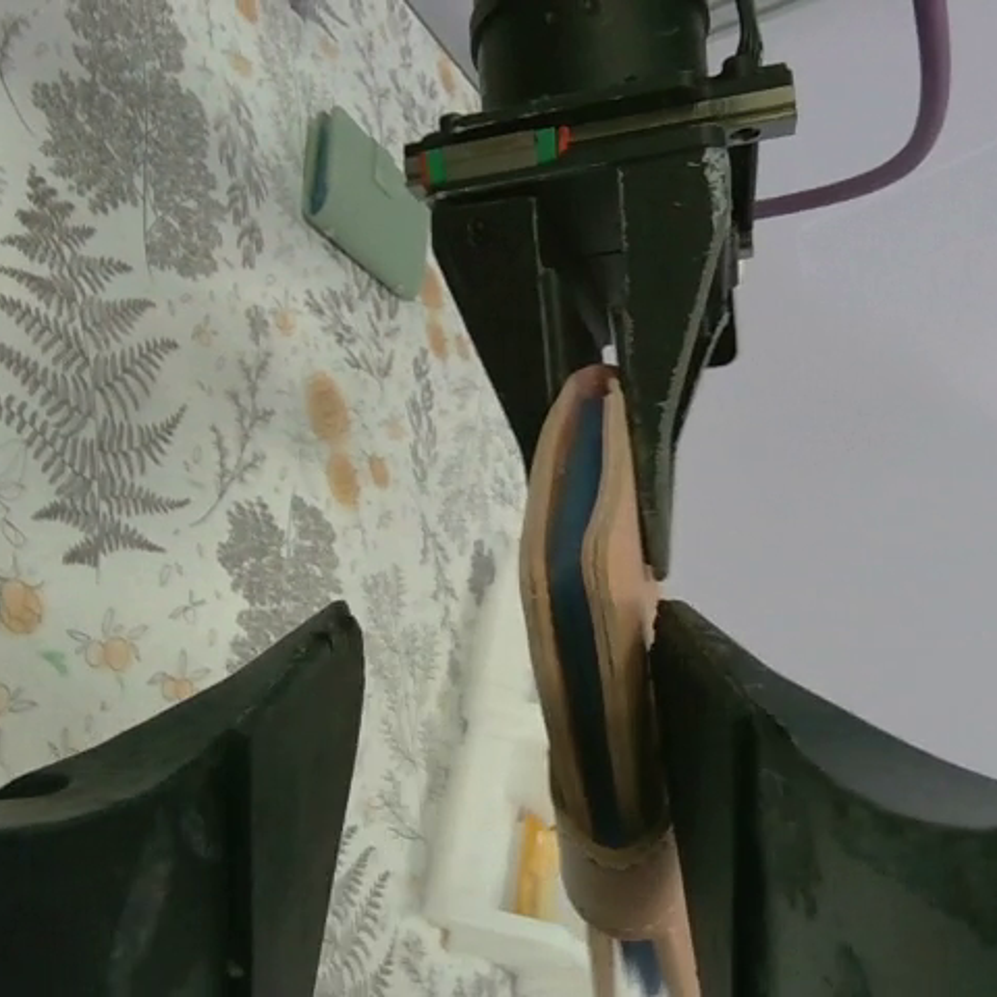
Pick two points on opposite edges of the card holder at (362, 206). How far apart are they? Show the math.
True size ~ 10.2 cm
Edges: (306, 149), (425, 257)
Apparent size = sqrt((425 - 306)**2 + (257 - 149)**2) = 161 px
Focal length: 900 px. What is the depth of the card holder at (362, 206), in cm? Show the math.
Depth = focal length * true size / apparent size = 900 * 10.2 / 161 = 57.0 cm
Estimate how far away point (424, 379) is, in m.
0.608
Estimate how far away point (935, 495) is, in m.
0.695
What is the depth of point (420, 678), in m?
0.535
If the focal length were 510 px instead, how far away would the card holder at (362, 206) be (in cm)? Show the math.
Depth = focal length * true size / apparent size = 510 * 10.2 / 161 = 32.3 cm
